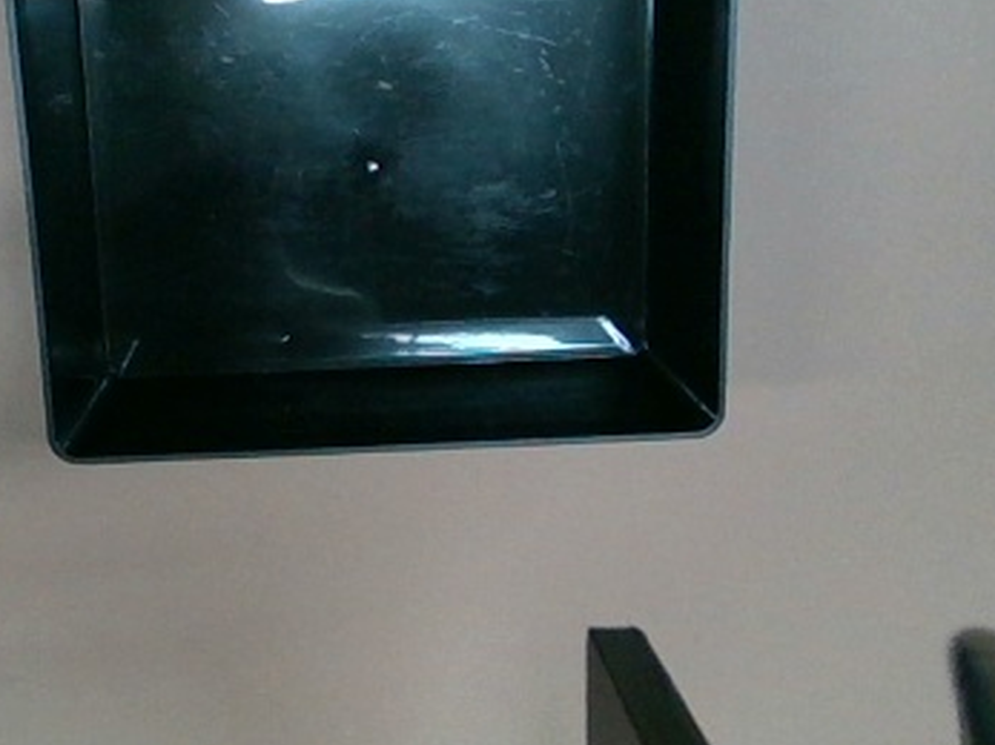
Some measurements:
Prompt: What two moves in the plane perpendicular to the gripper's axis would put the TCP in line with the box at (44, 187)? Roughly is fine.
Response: left 122 millimetres; up 45 millimetres

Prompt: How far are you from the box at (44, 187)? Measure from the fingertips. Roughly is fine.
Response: 389 millimetres

